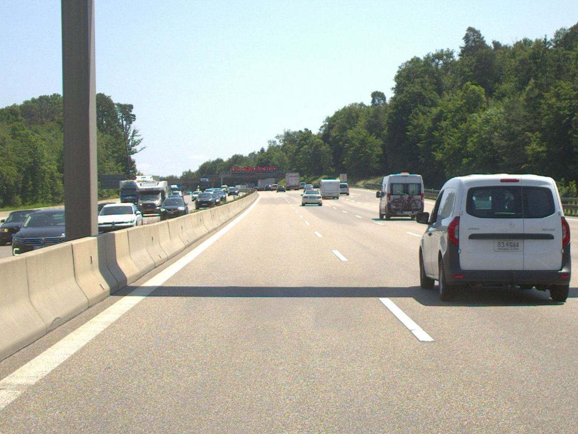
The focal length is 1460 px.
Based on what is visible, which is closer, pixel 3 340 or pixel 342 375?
pixel 342 375

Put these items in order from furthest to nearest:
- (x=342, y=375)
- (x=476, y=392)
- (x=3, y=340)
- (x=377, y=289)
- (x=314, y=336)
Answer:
(x=377, y=289) → (x=314, y=336) → (x=3, y=340) → (x=342, y=375) → (x=476, y=392)

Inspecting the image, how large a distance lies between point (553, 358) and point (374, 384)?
8.30 ft

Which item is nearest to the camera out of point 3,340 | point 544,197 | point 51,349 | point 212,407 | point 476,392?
point 212,407

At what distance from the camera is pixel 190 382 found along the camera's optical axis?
1166cm

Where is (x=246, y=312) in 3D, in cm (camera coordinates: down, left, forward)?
(119, 53, 1839)

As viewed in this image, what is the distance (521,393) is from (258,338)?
458 cm

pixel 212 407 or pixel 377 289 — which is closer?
pixel 212 407

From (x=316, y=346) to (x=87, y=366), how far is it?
8.51ft

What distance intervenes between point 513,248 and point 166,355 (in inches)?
265

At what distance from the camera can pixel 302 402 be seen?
34.6ft

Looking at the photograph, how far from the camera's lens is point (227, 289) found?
22.2 meters

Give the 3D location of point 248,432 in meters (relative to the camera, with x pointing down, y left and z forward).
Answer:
(1.35, 0.26, 9.22)

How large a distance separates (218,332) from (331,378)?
3.89m

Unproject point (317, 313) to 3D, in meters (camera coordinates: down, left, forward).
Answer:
(1.20, -0.36, 18.41)

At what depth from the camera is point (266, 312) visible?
60.3 ft

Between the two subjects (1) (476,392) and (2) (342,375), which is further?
(2) (342,375)

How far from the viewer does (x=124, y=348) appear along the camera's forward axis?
1401cm

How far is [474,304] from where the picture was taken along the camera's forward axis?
761 inches

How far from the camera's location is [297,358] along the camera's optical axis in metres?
13.4

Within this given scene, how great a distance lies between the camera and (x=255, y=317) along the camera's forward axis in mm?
17668

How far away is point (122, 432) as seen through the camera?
9.24m

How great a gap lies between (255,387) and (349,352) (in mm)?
2648
